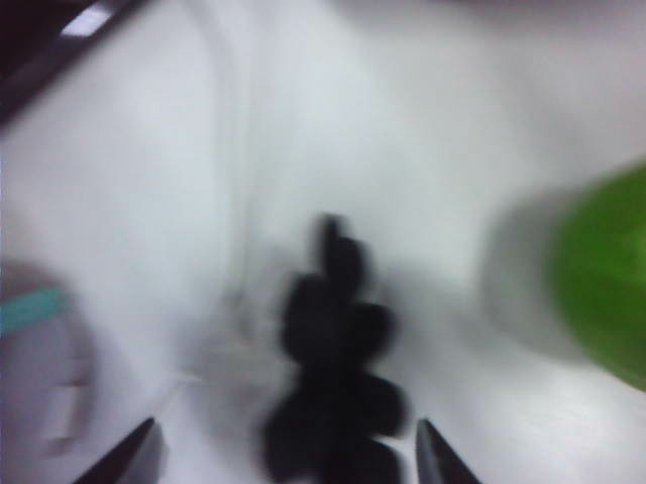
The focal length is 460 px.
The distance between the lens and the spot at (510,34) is 0.200 m.
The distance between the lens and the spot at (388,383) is 0.174 m.
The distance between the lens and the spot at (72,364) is 0.175 m.
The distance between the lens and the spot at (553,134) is 0.195 m.
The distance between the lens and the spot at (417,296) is 0.183 m.
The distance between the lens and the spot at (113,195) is 0.183 m.
